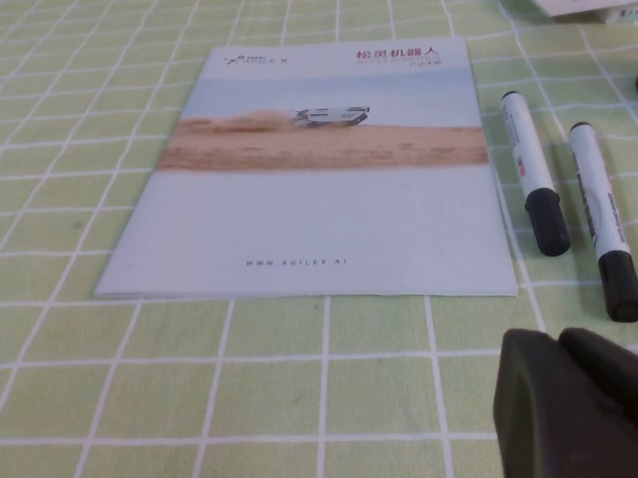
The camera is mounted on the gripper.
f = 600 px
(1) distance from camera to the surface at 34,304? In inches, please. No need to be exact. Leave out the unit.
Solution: 13
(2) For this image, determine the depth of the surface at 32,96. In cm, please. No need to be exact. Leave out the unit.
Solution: 52
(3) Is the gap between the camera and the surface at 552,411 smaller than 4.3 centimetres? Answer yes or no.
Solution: No
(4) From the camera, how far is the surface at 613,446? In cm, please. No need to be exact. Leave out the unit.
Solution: 8
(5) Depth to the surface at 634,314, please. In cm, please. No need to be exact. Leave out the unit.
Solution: 27
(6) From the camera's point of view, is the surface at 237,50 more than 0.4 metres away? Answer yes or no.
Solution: Yes
